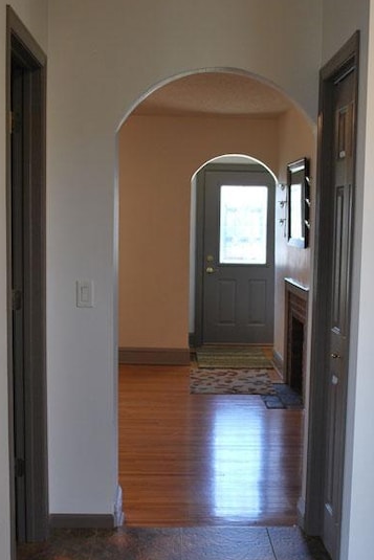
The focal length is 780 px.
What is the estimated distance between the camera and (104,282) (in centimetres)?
351

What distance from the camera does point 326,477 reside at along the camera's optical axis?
136 inches

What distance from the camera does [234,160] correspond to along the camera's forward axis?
9.44 meters

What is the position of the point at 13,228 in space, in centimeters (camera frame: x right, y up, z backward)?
(-75, 22, -337)

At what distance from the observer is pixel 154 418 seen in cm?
579

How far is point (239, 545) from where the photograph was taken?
3421 mm

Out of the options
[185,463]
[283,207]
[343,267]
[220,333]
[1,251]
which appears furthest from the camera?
[220,333]

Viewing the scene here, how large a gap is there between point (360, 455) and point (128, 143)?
5.76 meters

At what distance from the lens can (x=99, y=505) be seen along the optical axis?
357 centimetres

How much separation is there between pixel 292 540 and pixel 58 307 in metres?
1.51

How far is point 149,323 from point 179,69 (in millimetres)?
4828

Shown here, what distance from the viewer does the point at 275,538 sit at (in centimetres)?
351

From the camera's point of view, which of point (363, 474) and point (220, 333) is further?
point (220, 333)

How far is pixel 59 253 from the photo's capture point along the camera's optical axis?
3515mm

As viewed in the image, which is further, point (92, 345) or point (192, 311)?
point (192, 311)

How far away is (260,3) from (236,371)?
490 cm

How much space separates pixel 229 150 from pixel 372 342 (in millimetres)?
5565

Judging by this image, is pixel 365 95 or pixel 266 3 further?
pixel 266 3

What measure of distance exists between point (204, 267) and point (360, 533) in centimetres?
683

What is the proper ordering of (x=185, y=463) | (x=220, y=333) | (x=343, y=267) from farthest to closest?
(x=220, y=333) → (x=185, y=463) → (x=343, y=267)

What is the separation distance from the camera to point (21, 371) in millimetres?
3414

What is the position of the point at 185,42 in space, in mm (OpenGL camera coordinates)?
(-4, 1047, -3481)

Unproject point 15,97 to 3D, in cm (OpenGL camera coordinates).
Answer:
(-72, 76, -332)
